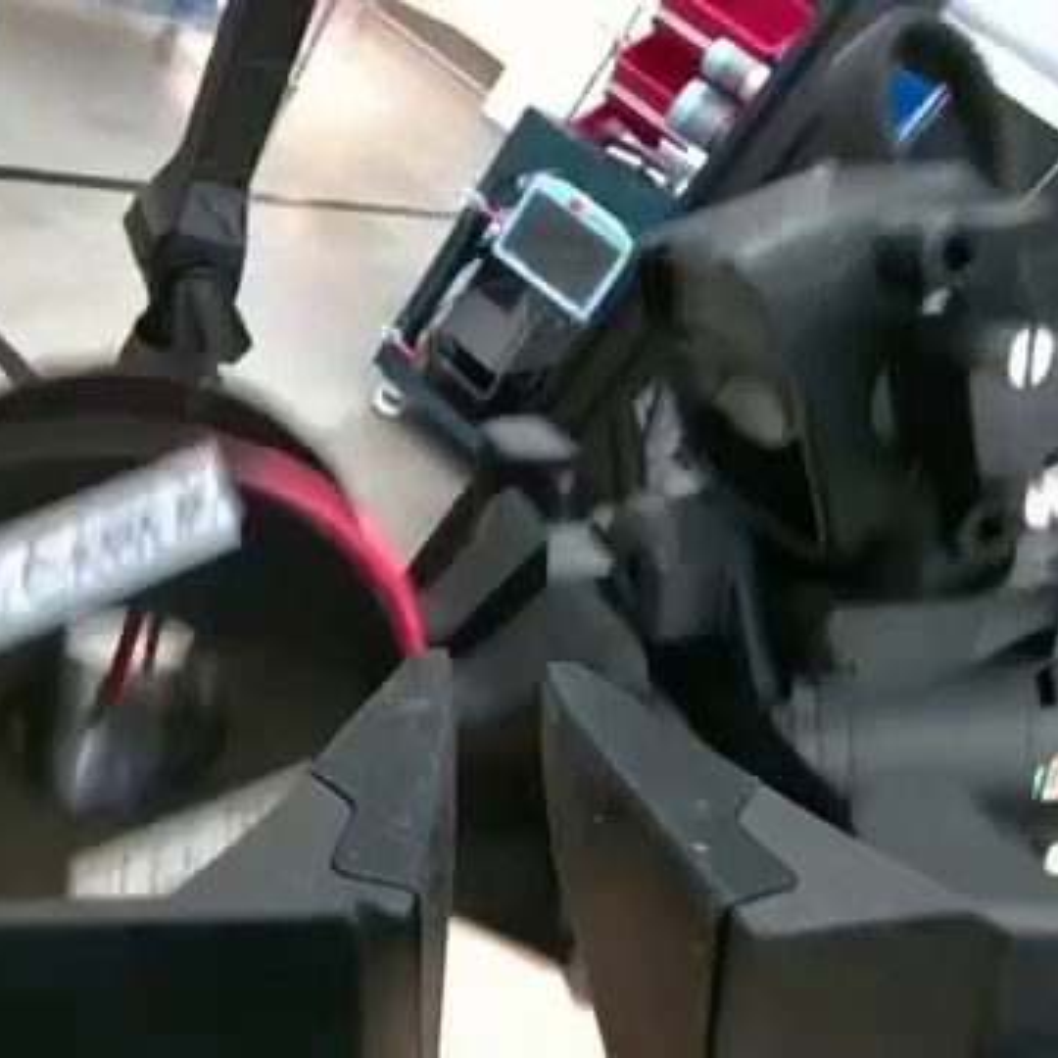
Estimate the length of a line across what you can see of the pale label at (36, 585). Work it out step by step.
Real size ≈ 1.2 cm
Edges: (9, 520), (54, 628)
Size in pixels = √((54 − 9)² + (628 − 520)²) = 117 px
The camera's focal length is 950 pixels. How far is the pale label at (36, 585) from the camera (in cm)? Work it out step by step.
Depth = focal length × real size ÷ size in pixels = 950 × 1.2 ÷ 117 = 9.7 cm
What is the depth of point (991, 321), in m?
0.11
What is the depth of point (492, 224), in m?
2.31
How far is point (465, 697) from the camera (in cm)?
13.6
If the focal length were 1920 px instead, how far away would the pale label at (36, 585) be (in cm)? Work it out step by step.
Depth = focal length × real size ÷ size in pixels = 1920 × 1.2 ÷ 117 = 19.7 cm
